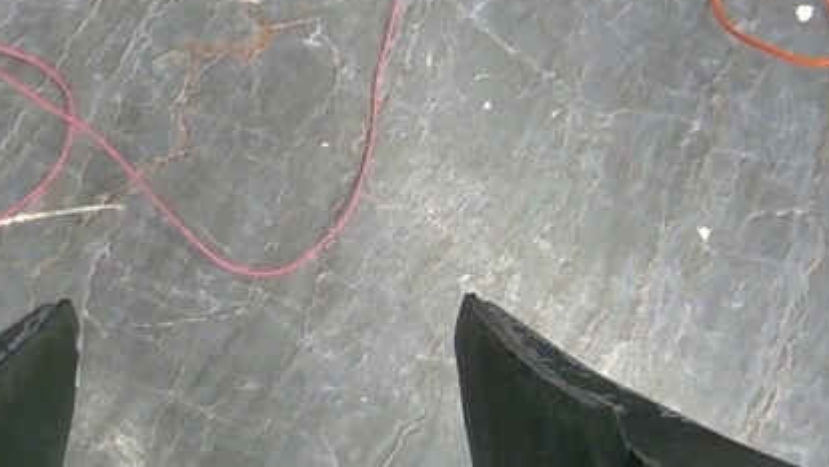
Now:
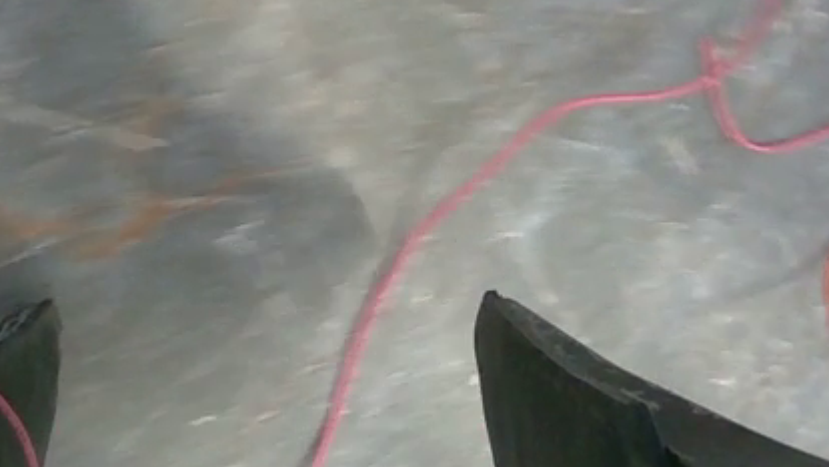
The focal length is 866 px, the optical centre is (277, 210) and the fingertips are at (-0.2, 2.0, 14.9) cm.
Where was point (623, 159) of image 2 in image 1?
out of view
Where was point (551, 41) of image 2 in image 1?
out of view
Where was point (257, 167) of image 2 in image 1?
[313, 3]
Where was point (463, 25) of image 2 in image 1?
out of view
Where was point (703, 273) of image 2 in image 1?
[618, 22]
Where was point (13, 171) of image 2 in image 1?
[198, 24]
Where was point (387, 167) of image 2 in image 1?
out of view
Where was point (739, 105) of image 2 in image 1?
out of view
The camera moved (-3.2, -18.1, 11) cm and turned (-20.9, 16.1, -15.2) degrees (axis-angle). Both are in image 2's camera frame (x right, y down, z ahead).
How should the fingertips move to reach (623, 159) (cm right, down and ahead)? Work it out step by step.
Same point in image 1: out of view, so can't triangulate
Depth ≈ 18.3 cm
Right of the camera = (x − centre x) × depth ÷ focal length = (623 − 277) × 18.3 ÷ 866 = 7.3 cm
Down from the camera = (y − centre y) × depth ÷ focal length = (159 − 210) × 18.3 ÷ 866 = -1.1 cm
From the fingertips = (right, down, depth) − fingertips = (7.3, -1.1, 18.3) − (-0.2, 2.0, 14.9) = (7.5, -3.1, 3.4) cm
Would closing now pinch that exact spot? no
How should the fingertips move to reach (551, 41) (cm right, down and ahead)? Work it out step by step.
Same point in image 1: out of view, so can't triangulate
Depth ≈ 16.7 cm
Right of the camera = (x − centre x) × depth ÷ focal length = (551 − 277) × 16.7 ÷ 866 = 5.3 cm
Down from the camera = (y − centre y) × depth ÷ focal length = (41 − 210) × 16.7 ÷ 866 = -3.3 cm
From the fingertips = (right, down, depth) − fingertips = (5.3, -3.3, 16.7) − (-0.2, 2.0, 14.9) = (5.5, -5.3, 1.8) cm
Would closing now pinch that exact spot? no
